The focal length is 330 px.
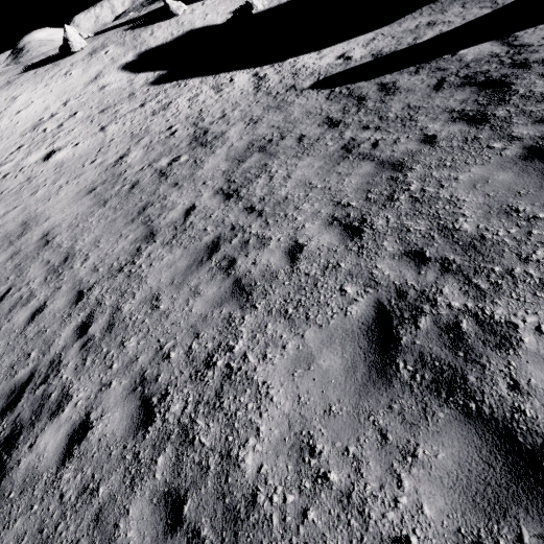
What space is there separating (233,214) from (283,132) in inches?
197

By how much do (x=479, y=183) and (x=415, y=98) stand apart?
18.2 feet

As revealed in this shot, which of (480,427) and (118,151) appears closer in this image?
(480,427)

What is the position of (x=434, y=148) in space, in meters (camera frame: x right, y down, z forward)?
(3.29, -2.46, 6.75)

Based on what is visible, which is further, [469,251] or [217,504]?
[469,251]

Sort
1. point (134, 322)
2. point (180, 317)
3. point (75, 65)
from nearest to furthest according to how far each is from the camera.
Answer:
point (180, 317) → point (134, 322) → point (75, 65)

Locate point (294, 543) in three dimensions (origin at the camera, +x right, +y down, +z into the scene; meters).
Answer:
(0.19, 2.19, 2.57)

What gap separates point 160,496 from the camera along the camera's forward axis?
3306 millimetres

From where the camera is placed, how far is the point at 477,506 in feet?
7.63

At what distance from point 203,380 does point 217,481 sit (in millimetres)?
1308

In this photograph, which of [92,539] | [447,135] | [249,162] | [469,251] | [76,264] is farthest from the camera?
[249,162]

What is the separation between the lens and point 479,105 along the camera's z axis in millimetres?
7605

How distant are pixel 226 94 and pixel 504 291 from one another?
1786 cm

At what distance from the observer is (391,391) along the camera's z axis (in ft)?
10.7

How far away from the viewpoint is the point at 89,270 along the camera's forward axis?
8019 millimetres

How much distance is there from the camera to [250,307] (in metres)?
5.05

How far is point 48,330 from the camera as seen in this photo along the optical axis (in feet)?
21.8

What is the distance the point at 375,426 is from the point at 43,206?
14047 mm

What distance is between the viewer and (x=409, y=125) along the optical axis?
26.9 feet

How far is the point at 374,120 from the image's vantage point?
30.5 ft

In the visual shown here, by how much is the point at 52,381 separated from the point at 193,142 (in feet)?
34.3

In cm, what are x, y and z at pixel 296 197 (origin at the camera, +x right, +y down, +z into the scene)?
(53, -159, 731)

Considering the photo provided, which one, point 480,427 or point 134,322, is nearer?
point 480,427
